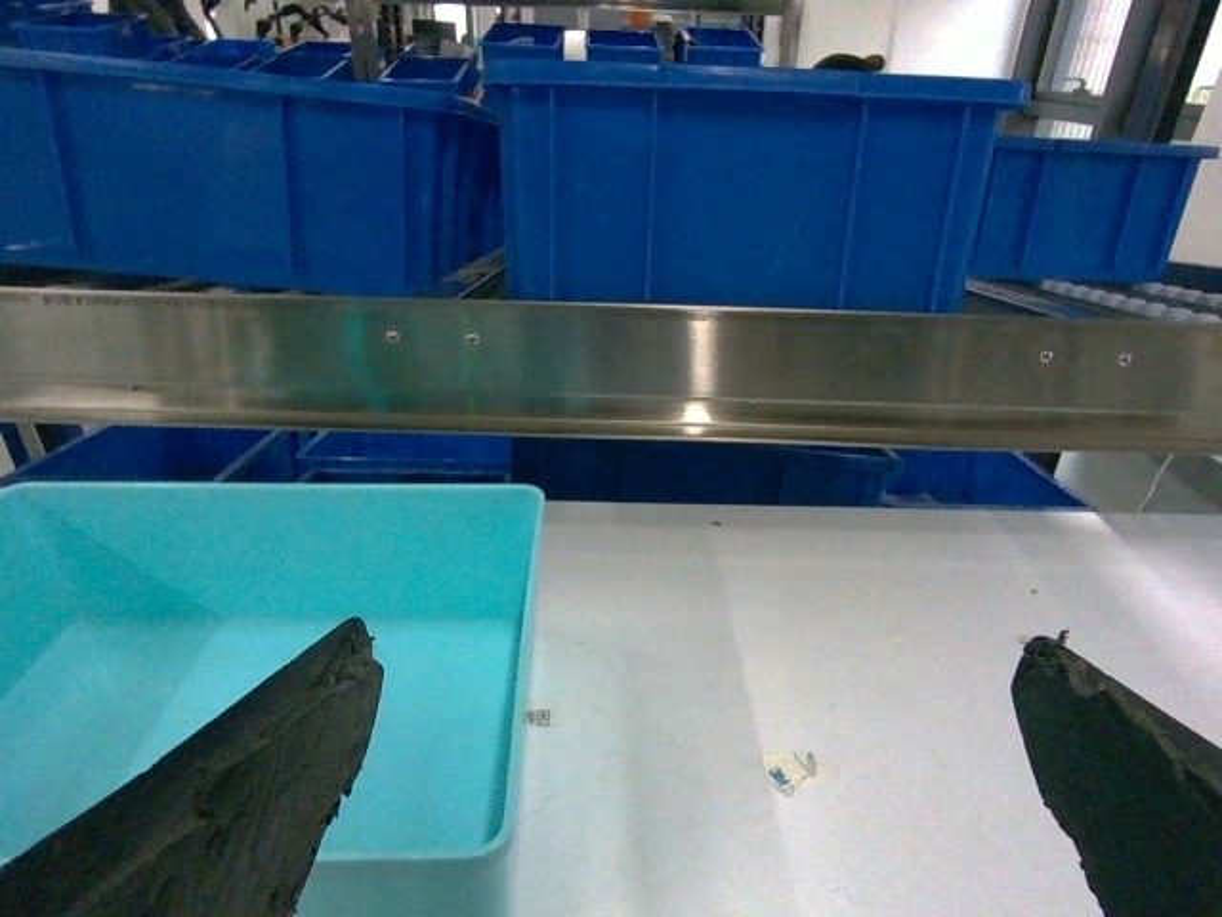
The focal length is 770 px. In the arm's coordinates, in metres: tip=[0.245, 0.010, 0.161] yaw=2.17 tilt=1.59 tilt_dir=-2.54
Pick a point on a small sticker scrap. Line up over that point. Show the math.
Small sticker scrap: at (787, 770)
Spot straight below the gripper: below the picture
Offset right in the picture ≈ 0.080 m
Offset up in the picture ≈ 0.204 m
Picture right, in the arm's axes = (cos(yaw), sin(yaw)) = (cos(2.17), sin(2.17)) = (-0.564, 0.826)
Picture up, in the arm's axes = (-sin(yaw), cos(yaw)) = (-0.826, -0.564)
Move = offset right × picture right + offset up × picture up = 0.080 × (-0.564, 0.826) + 0.204 × (-0.826, -0.564) = (-0.214, -0.049) m
Goal = tip + move = (0.245, 0.010) + (-0.214, -0.049) = (0.031, -0.039) m
Distance to move = √((-0.214)² + (-0.049)²) = 0.220 m
Already lined up (within 0.02 m)? 0.220 ≥ 0.02, so no
